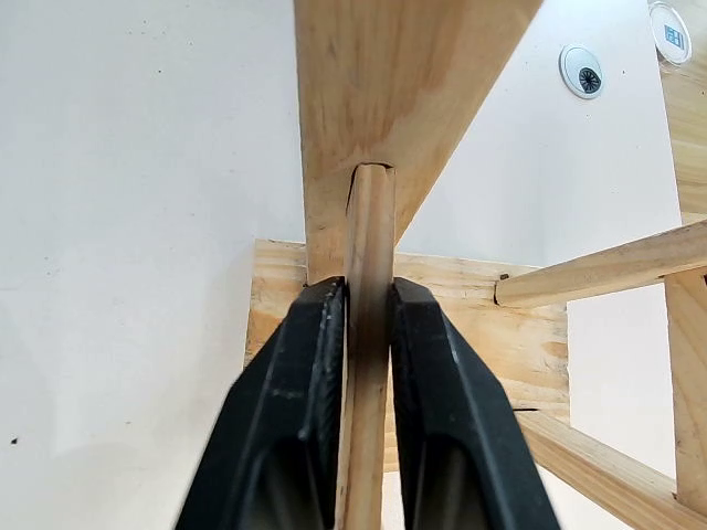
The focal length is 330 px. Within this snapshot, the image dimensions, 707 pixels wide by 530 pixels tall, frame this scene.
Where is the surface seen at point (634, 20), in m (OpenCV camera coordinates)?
(0.276, -0.259, 0.328)

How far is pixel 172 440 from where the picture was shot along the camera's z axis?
0.614 ft

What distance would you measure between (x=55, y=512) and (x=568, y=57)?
48.3 cm

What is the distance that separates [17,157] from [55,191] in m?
0.027

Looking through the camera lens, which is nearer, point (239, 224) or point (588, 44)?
point (239, 224)

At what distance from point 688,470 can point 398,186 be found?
0.163 meters

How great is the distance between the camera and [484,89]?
73mm

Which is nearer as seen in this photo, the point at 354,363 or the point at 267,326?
the point at 354,363

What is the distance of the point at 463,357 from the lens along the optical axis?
0.209ft

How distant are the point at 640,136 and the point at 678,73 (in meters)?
0.135

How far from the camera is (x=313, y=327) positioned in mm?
71

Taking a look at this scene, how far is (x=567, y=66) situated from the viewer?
0.295m

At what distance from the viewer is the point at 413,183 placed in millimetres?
103

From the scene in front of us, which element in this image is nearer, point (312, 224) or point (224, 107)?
point (312, 224)

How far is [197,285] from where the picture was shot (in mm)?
197

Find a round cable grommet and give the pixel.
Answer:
[582,72]

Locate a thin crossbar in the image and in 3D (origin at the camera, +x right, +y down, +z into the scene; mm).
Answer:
(365, 332), at (1, 15, 92)

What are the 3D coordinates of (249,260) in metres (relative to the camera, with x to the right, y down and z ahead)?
(-0.068, -0.011, 0.206)

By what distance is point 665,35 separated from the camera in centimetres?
35.5

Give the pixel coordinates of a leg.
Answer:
(376, 99)
